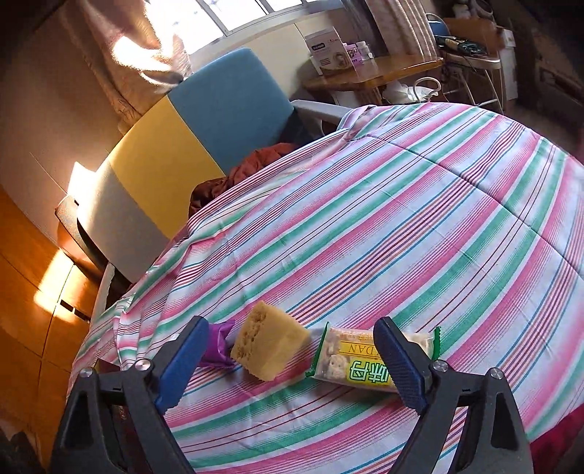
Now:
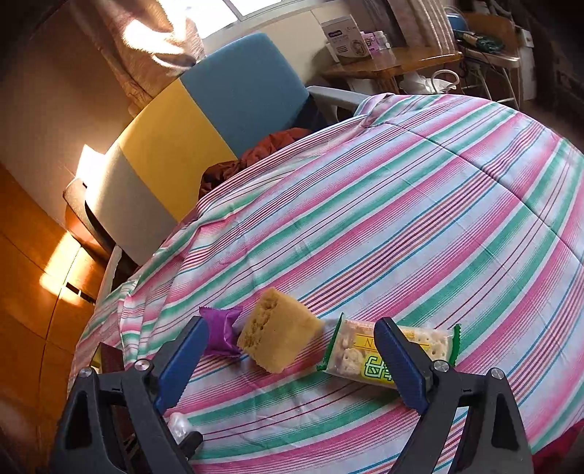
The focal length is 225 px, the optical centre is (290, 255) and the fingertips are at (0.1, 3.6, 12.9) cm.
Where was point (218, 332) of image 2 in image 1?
[213, 345]
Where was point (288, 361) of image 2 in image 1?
[279, 369]
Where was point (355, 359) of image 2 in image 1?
[340, 364]
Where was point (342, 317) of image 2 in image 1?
[328, 326]
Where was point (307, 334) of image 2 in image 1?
[296, 343]
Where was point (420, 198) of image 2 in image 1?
[400, 209]
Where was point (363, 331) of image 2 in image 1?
[347, 338]
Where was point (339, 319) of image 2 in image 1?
[325, 328]
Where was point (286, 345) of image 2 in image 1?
[277, 354]
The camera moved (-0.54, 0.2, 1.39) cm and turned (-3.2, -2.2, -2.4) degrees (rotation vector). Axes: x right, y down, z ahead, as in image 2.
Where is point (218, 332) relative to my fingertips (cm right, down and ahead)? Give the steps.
In image 1: (213, 345)
Lens distortion: too large to triangulate
Depth ≈ 21.3 cm
Right of the camera ≈ -7.4 cm
Down from the camera ≈ 7.9 cm
From the fingertips = (right, down, depth) − fingertips = (-7.4, 7.9, 21.3) − (0.1, 3.6, 12.9) = (-7.5, 4.3, 8.4) cm
Would the fingertips close on that exact spot? no
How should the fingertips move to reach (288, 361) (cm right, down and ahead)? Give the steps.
In image 1: (279, 369)
Lens distortion: small
Corrected for the turn = (279, 369) rotated by (3.2, 2.2, 2.4) degrees = (283, 353)
Shift in y = 353 − 361 = -8 px, too small to triangulate
Depth ≈ 17.8 cm
Right of the camera ≈ -0.2 cm
Down from the camera ≈ 9.1 cm
From the fingertips = (right, down, depth) − fingertips = (-0.2, 9.1, 17.8) − (0.1, 3.6, 12.9) = (-0.3, 5.5, 4.9) cm
Would the fingertips close on that exact spot? no
